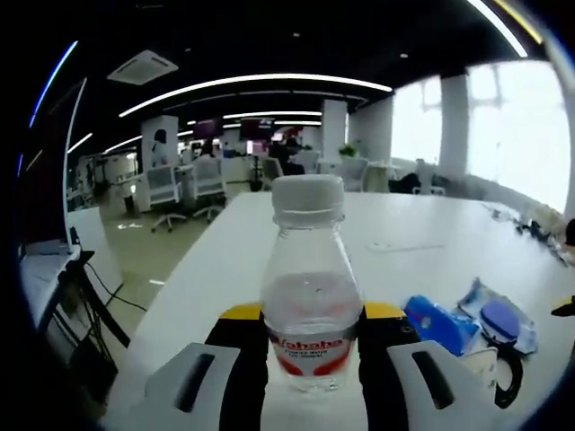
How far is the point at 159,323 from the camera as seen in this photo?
19.9 cm

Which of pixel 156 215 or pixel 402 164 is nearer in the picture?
pixel 156 215

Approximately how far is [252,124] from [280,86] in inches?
88.56

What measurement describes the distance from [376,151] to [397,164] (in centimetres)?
106.3

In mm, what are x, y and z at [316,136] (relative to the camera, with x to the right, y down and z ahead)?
(320, -2629, 5555)

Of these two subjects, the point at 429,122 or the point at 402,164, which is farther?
the point at 402,164

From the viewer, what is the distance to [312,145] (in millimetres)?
5584

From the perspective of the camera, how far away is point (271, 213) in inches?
26.17

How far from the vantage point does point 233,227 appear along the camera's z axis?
0.55 meters

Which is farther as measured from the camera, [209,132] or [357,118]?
[357,118]

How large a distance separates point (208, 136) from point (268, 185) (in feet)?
5.42

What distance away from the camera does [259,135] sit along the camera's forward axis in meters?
2.96

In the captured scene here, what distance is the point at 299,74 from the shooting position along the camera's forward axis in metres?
3.02

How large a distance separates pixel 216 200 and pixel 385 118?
4304mm

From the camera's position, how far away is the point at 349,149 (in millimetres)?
3419

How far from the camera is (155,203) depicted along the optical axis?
2005 millimetres

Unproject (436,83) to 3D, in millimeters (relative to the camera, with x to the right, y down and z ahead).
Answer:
(2334, -2468, 2141)
